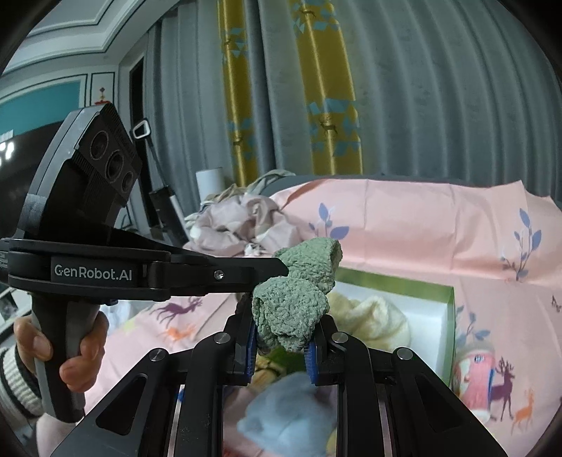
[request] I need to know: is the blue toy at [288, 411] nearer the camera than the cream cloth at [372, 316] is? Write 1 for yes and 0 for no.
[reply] 1
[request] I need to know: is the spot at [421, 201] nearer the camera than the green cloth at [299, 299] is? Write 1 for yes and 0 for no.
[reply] 0
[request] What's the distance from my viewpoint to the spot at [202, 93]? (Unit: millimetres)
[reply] ~1112 millimetres
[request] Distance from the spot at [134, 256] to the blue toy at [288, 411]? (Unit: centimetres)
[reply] ~17.1 centimetres
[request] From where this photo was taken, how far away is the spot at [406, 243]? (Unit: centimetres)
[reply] ~47.7 centimetres
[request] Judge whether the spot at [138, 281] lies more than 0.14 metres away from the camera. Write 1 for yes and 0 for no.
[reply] 0
